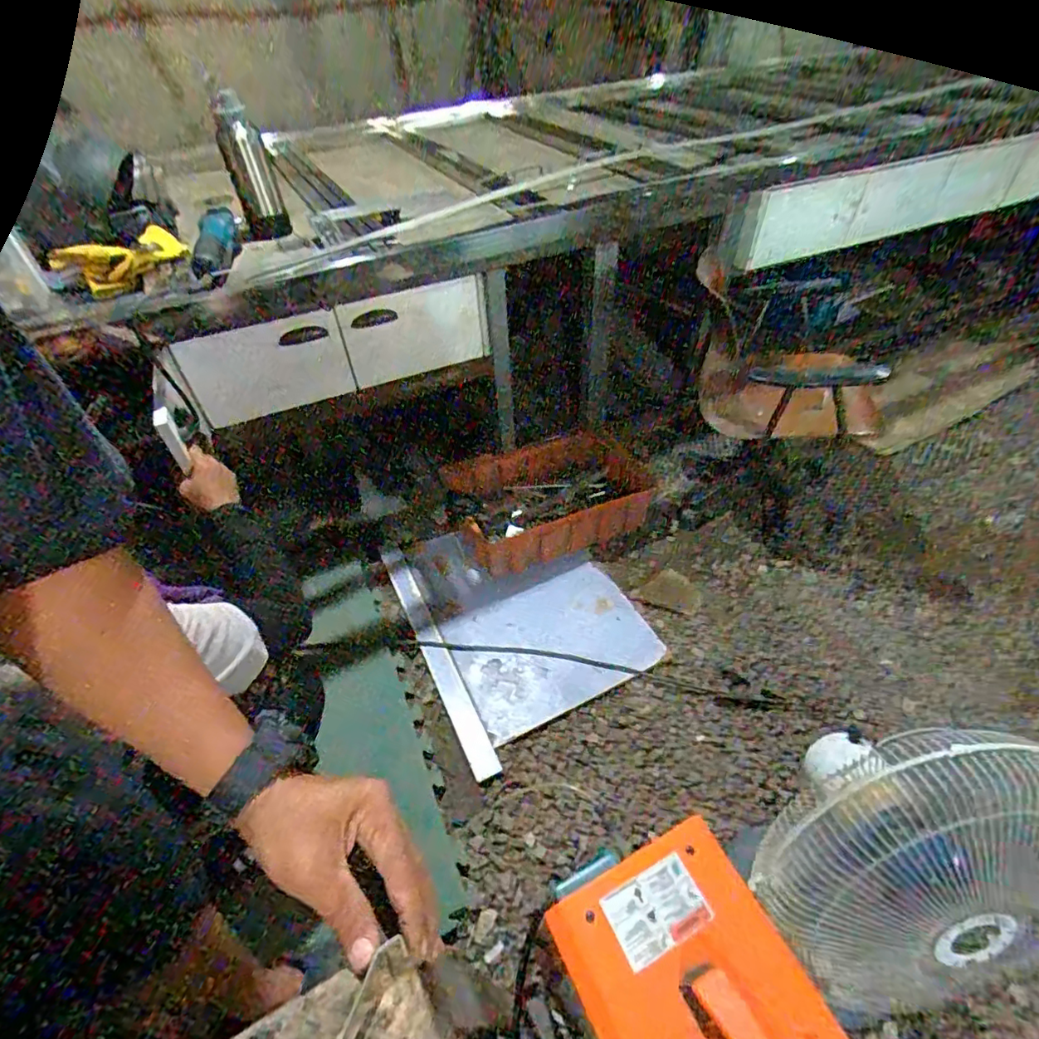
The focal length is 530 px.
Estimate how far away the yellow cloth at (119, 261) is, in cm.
104.2
